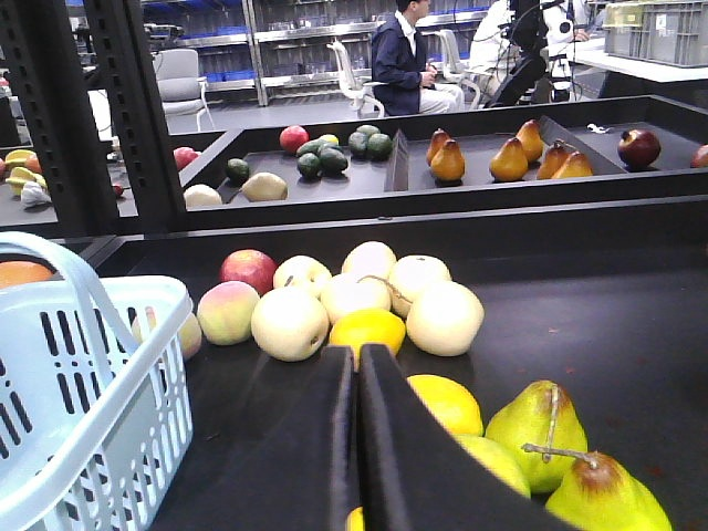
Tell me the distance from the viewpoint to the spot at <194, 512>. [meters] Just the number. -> 0.061
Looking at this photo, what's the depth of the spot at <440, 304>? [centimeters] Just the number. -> 58.0
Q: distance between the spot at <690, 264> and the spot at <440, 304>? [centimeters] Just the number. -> 40.4
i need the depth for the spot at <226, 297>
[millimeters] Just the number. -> 657
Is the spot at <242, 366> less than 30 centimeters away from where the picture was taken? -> No.
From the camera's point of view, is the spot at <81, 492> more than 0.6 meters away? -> No.
